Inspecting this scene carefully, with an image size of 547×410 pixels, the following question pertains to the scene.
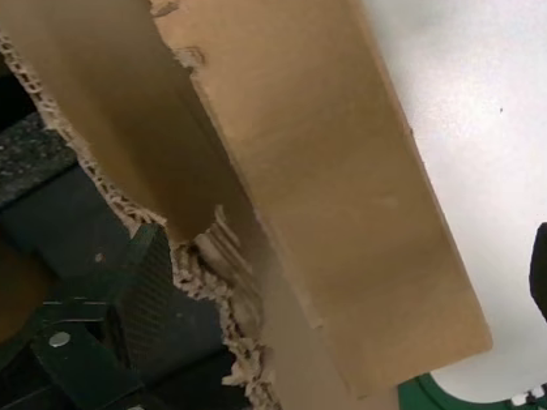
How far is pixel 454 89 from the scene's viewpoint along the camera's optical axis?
39.5 cm

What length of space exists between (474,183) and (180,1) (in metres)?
0.332

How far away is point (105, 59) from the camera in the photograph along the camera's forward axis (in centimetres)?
27.2

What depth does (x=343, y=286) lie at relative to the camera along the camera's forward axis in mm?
178

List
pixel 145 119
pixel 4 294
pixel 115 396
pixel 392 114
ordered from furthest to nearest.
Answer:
pixel 4 294 > pixel 145 119 > pixel 392 114 > pixel 115 396

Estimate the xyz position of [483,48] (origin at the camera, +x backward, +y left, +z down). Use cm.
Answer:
(-38.2, -14.4, -10.7)

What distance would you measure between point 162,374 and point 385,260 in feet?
1.366

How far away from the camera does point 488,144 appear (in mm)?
411

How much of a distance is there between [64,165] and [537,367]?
426 millimetres

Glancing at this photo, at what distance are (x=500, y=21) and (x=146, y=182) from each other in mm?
271

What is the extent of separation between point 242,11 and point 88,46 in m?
0.138

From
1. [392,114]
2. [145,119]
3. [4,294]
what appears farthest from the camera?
[4,294]

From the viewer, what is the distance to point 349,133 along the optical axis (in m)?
0.157

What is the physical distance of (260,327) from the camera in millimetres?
253

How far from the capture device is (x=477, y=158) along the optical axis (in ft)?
1.364

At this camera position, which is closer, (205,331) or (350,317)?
(350,317)

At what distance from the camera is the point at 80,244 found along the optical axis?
1.620 ft

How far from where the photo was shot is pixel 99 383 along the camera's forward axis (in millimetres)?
97

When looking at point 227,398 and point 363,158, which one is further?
point 227,398

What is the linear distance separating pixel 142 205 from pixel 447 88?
25.9 centimetres

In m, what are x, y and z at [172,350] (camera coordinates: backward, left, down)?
(-0.528, 0.092, 0.134)

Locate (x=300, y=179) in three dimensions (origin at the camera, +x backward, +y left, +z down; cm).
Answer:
(-16.4, -0.8, -0.7)
